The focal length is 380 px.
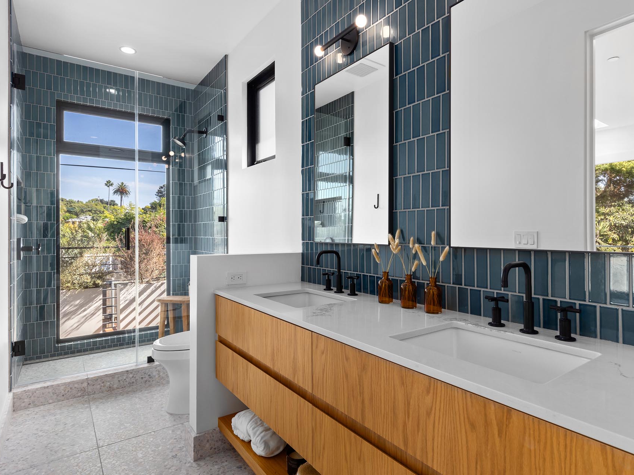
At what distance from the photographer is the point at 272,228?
8.97 ft

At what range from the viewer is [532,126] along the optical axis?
46.5 inches

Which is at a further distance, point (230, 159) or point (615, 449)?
point (230, 159)

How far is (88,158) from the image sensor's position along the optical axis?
2.99 m

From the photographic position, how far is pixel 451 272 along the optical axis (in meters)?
1.45

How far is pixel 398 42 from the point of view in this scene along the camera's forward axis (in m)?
1.69

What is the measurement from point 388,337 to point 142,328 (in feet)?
8.70

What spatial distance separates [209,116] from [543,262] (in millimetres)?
3145

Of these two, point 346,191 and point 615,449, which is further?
point 346,191

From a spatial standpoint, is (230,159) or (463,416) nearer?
(463,416)

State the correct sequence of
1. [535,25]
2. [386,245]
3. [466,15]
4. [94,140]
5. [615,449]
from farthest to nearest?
[94,140]
[386,245]
[466,15]
[535,25]
[615,449]

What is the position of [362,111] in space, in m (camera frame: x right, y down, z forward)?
(0.23, -0.63, 1.88)

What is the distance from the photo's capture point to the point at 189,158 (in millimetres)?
3367

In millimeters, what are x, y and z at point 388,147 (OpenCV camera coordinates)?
(328, -413, 1725)

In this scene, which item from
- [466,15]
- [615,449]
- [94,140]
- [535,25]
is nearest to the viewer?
[615,449]

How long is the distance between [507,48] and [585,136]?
423 millimetres

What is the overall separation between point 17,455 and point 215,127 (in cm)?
270

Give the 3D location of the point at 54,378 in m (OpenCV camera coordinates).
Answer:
(-1.89, 1.02, 2.75)

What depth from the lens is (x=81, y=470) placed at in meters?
1.88

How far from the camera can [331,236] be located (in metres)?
2.10

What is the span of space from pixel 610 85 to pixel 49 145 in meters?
3.38

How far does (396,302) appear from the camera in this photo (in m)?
1.63

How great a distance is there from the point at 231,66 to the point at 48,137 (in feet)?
5.11
